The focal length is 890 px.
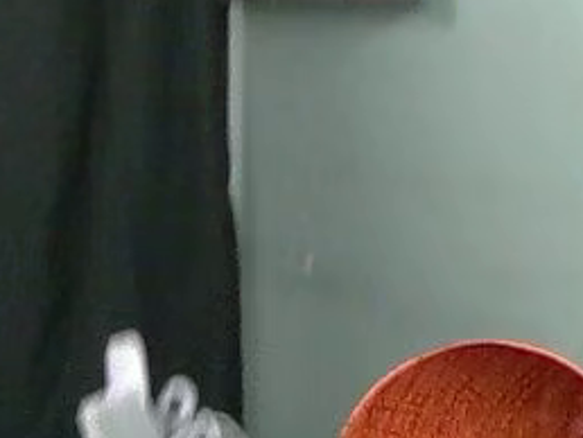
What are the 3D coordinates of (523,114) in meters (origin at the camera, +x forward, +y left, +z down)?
(0.839, -0.225, -0.102)

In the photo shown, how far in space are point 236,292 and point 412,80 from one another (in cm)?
32.7

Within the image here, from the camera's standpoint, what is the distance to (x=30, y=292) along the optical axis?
977 mm

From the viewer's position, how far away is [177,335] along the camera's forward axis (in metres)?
1.049

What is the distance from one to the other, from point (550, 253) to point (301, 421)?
14.60 inches

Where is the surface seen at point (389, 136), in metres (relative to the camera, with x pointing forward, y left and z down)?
(0.932, -0.105, -0.087)

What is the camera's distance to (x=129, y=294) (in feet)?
3.373

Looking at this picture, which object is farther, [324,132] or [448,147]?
[324,132]

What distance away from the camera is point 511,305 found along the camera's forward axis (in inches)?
34.34

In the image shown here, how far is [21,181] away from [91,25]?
0.575 ft

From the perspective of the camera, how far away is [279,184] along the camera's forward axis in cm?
102.9

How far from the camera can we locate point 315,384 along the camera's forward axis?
1.031 m

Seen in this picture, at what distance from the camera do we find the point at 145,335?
1.046m

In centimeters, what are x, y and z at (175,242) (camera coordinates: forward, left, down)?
(103.1, 12.6, 2.5)

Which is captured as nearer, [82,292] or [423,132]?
[423,132]

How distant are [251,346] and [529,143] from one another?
42.9 centimetres

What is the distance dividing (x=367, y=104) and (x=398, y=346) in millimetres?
261

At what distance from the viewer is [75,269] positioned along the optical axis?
995 millimetres

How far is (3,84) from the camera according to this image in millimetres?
918

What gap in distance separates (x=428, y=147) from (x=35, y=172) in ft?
1.320

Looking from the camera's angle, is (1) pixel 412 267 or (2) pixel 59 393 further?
(2) pixel 59 393
